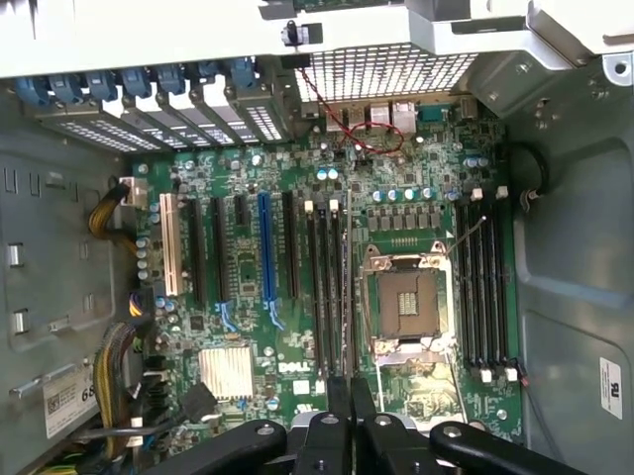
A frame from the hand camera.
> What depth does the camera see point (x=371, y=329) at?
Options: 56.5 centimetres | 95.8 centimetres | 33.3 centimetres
33.3 centimetres
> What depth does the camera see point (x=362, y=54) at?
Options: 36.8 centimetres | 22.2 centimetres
22.2 centimetres
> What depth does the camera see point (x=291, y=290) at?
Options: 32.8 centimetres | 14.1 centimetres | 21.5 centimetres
32.8 centimetres
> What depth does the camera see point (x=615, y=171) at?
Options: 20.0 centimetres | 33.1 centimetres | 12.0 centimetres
20.0 centimetres
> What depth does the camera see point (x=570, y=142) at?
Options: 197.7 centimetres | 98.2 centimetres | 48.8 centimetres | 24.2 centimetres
24.2 centimetres
